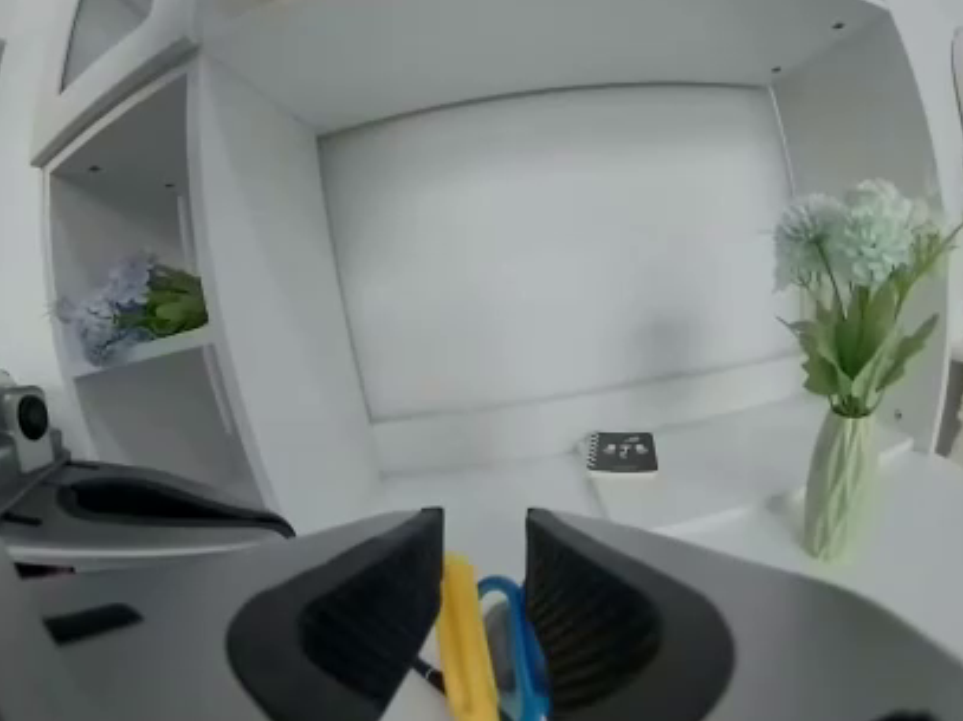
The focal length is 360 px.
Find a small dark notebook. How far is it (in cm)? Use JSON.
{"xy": [621, 452], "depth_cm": 41.8}
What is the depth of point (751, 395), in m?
0.470
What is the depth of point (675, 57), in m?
0.353
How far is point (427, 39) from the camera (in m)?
0.292
